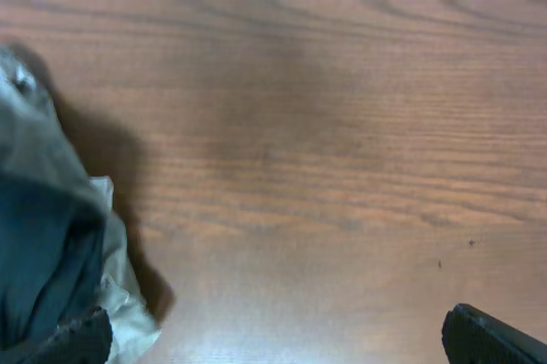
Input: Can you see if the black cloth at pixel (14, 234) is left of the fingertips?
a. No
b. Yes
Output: b
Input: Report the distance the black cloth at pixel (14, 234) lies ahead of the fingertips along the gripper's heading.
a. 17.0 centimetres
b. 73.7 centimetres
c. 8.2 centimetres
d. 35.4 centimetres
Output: c
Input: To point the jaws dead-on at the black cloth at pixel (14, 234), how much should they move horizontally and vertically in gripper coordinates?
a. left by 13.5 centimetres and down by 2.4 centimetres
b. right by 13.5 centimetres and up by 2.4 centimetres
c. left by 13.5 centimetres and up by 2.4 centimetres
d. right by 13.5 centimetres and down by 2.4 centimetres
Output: a
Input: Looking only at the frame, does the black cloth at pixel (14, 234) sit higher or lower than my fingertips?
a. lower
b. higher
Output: b
